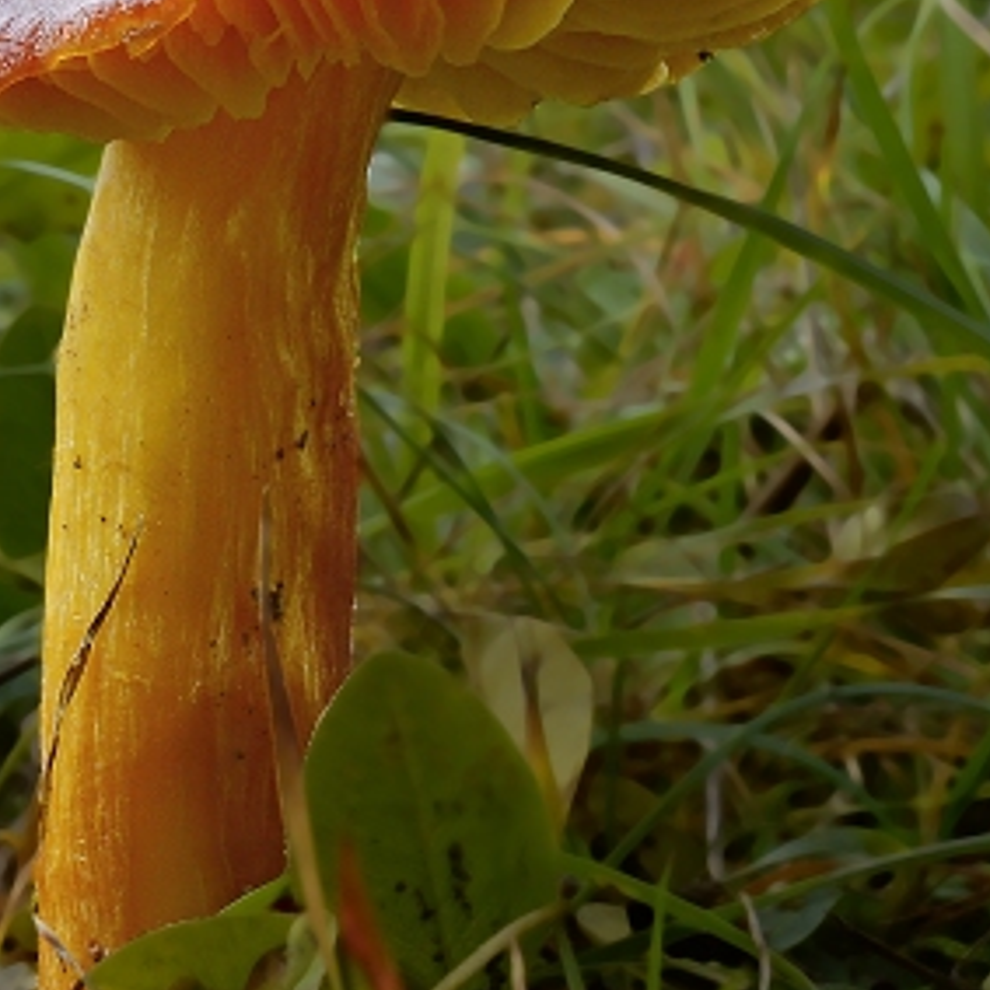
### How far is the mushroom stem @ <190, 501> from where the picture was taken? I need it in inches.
6.8 inches

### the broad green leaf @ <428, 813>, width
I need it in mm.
11 millimetres

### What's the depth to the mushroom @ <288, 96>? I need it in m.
0.175 metres

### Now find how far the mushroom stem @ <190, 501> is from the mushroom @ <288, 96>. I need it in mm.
23 millimetres

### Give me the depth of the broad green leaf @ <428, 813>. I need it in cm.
15.7 centimetres

